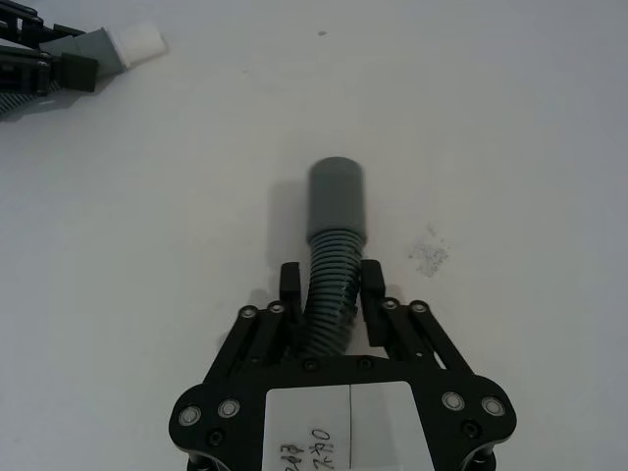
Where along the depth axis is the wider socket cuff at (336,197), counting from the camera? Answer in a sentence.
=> I'd say 7.1 inches.
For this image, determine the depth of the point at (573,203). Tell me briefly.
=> Looks like 7.3 inches.
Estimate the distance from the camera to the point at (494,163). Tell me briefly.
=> Maybe 7.6 inches.
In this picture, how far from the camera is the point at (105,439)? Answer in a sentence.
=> It's roughly 5.9 inches from the lens.
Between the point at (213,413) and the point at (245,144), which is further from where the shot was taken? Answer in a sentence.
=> The farther one is the point at (245,144).
